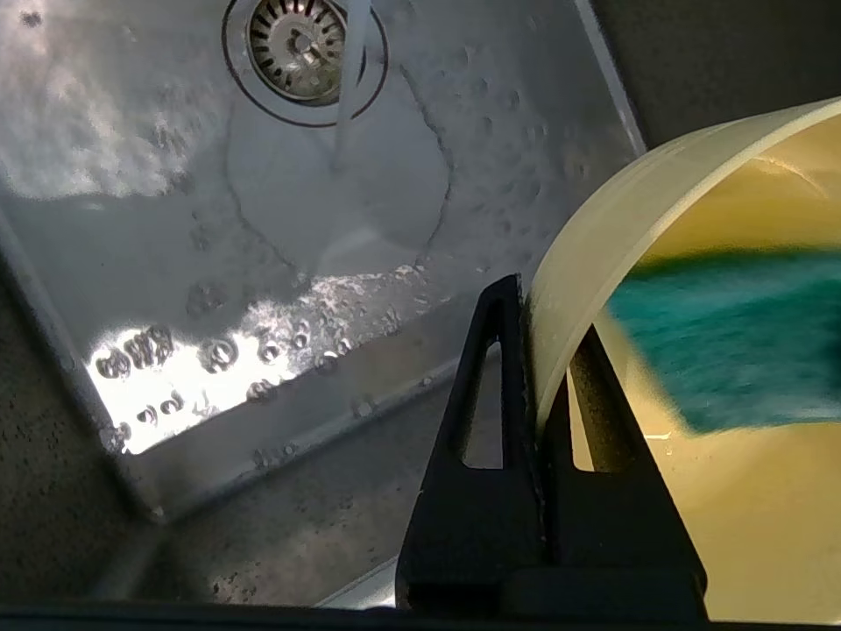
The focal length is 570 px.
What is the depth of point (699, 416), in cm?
16.4
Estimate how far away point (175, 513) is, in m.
0.375
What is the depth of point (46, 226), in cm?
35.4
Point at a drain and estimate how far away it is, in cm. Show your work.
Location: (298, 38)
Edges: (249, 48), (342, 55)
Size in pixels = sqrt((342 - 249)**2 + (55 - 48)**2) = 93 px
True size ~ 6.4 cm
Depth = focal length * true size / size in pixels = 570 * 6.4 / 93 = 39.2 cm
